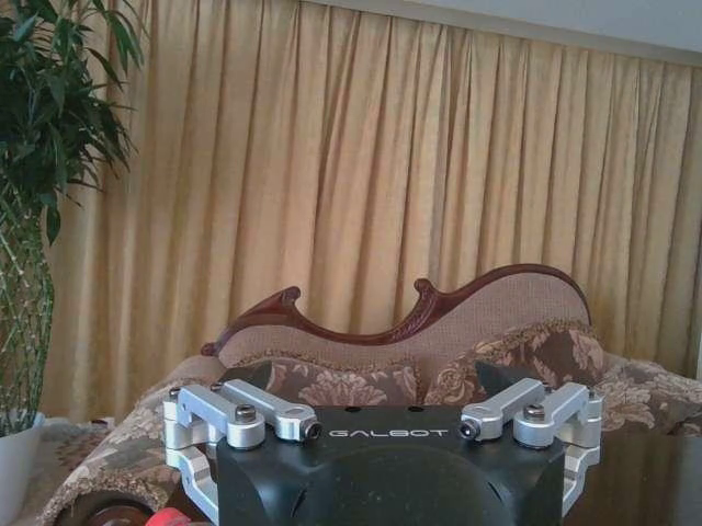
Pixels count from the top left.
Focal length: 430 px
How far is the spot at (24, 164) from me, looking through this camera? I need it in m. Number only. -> 1.46
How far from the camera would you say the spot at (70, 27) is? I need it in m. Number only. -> 1.59
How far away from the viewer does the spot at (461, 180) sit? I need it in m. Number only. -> 2.45
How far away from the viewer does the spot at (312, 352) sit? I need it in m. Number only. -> 1.73
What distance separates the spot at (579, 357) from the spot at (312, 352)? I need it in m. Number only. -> 1.04
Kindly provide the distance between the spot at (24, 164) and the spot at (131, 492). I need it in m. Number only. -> 1.23
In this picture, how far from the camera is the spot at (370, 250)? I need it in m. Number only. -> 2.40
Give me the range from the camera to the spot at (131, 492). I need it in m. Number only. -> 0.82
